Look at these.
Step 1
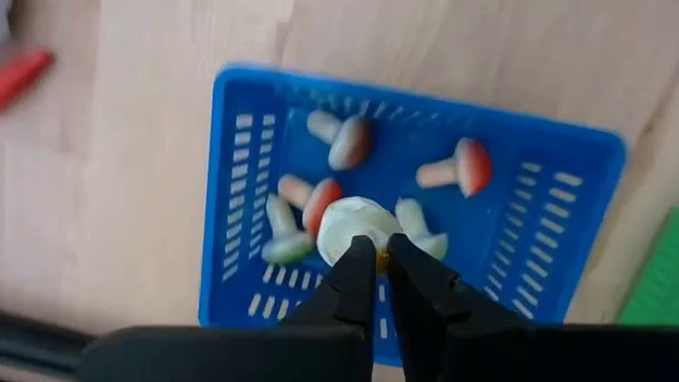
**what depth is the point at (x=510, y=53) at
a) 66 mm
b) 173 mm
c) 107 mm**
b

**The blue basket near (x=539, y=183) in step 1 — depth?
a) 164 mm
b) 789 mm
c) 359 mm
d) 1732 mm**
a

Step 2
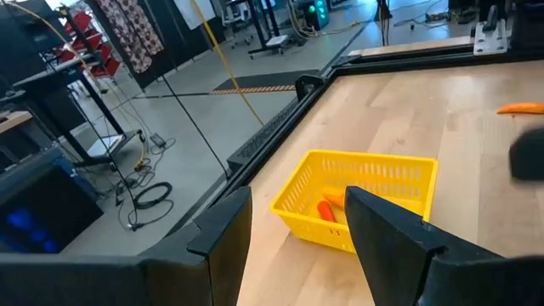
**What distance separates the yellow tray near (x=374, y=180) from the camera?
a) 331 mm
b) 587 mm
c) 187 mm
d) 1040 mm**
a

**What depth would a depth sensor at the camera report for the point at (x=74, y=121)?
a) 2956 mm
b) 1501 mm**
a

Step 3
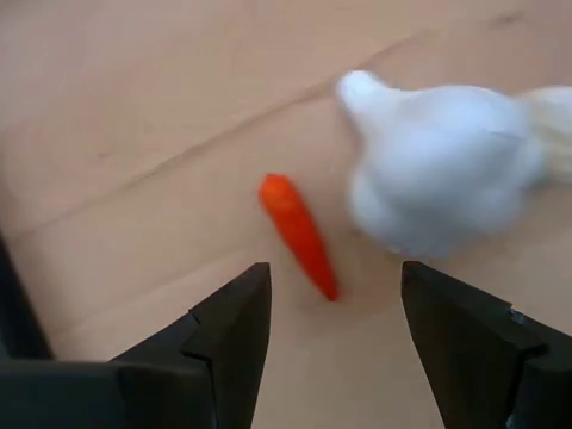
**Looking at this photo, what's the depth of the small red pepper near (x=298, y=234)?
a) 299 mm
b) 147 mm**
b

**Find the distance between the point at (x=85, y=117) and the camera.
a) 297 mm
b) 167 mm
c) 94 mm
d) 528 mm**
b

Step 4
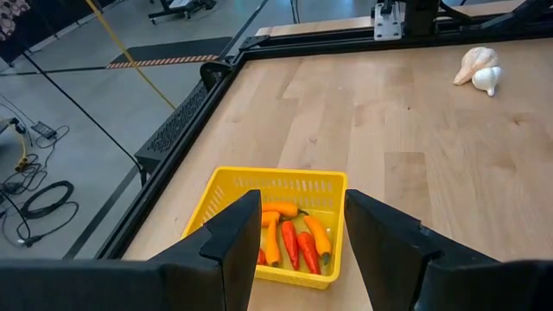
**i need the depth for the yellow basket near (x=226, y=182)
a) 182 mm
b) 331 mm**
b

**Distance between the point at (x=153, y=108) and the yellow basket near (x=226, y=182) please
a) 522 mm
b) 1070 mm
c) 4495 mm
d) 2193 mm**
d

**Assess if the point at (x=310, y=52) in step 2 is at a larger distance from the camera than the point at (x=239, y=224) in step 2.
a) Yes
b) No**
a

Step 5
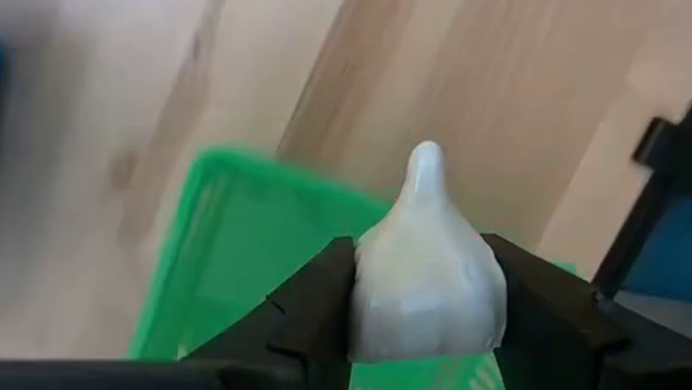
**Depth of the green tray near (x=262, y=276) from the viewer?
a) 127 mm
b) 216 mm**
b

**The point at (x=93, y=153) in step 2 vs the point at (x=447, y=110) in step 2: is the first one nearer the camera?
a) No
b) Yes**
a

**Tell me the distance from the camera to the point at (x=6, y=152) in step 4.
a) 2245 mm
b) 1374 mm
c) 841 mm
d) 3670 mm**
a

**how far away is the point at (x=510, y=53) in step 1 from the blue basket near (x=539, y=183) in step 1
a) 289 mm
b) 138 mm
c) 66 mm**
c

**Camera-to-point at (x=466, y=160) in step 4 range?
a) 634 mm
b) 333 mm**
b

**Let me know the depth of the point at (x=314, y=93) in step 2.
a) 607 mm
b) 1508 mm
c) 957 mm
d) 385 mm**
a

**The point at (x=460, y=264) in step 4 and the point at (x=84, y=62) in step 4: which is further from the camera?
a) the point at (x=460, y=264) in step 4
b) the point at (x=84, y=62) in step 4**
b

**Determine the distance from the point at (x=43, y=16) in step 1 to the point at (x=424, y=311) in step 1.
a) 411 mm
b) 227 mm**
b

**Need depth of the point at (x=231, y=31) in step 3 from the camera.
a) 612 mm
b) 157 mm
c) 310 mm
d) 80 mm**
b

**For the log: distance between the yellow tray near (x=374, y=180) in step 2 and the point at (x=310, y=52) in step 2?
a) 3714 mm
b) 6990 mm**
a

